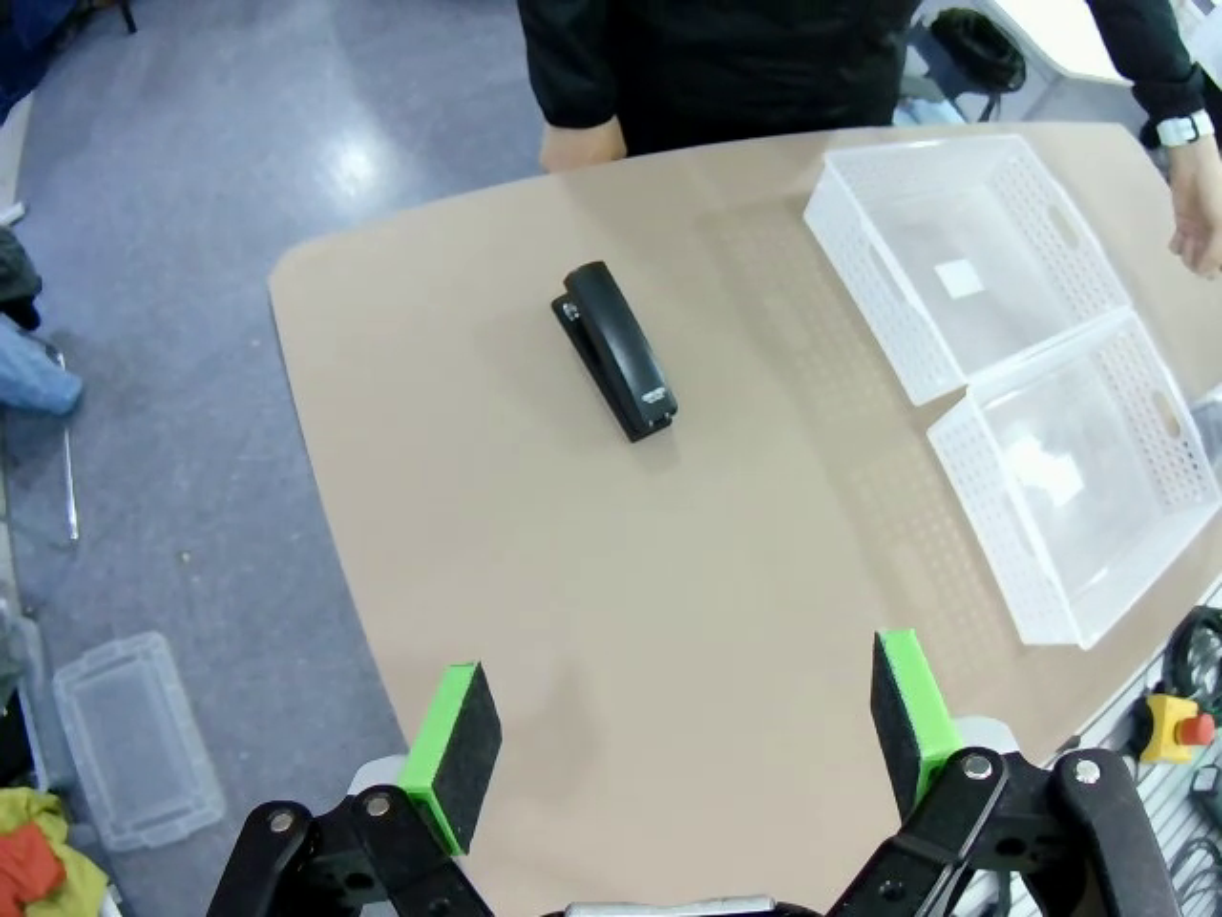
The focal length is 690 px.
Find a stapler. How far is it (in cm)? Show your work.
Position in the image: (617, 348)
Edge pixels: (571, 273), (660, 429)
Span in pixels = √((660 - 571)² + (429 - 273)²) = 180 px
Physical span ≈ 11.7 cm
Distance from the camera = focal length · physical span / span in pixels = 690 · 11.7 / 180 = 44.8 cm
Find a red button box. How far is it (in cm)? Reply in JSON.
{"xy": [1184, 728], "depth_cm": 55.6}
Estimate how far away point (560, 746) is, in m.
0.402
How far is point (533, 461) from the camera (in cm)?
45.4
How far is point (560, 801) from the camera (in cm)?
39.1
